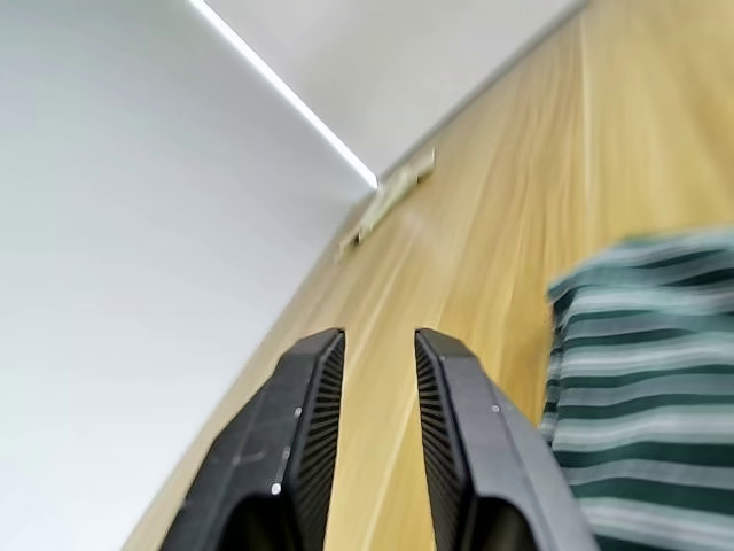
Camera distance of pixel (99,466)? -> 0.473 m.
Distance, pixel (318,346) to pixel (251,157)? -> 0.831 m.
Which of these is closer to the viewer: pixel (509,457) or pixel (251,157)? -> Pixel (509,457).
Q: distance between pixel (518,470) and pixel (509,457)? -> 0.002 m.
